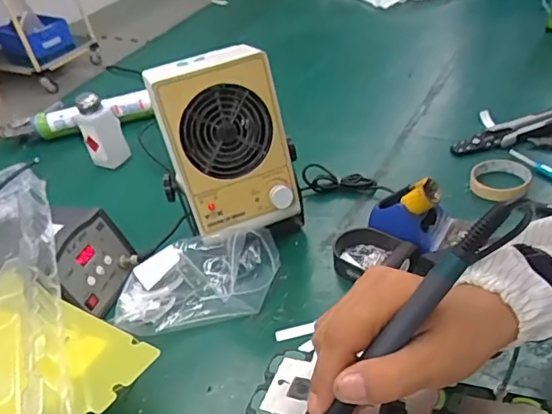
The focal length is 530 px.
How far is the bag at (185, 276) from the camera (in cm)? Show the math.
Endpoints: (118, 298), (279, 264)
True size ~ 21.1 cm
Apparent size = sqrt((279 - 118)**2 + (298 - 264)**2) = 165 px
Distance = focal length * true size / apparent size = 530 * 21.1 / 165 = 67.8 cm
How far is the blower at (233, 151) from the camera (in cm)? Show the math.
Endpoints: (200, 54), (251, 227)
True size ~ 23.8 cm
Apparent size = sqrt((251 - 200)**2 + (227 - 54)**2) = 180 px
Distance = focal length * true size / apparent size = 530 * 23.8 / 180 = 70.1 cm
